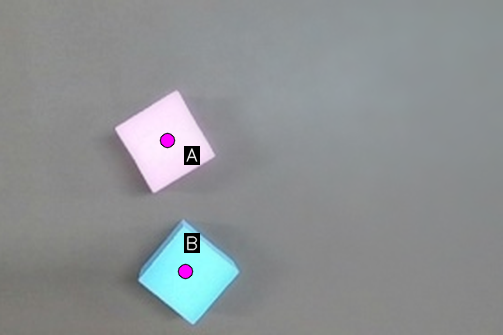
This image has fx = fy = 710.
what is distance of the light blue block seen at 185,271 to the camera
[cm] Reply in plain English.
58.9 cm or so.
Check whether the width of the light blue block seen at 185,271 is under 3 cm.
No
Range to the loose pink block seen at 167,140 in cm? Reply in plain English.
About 57.2 cm from the camera.
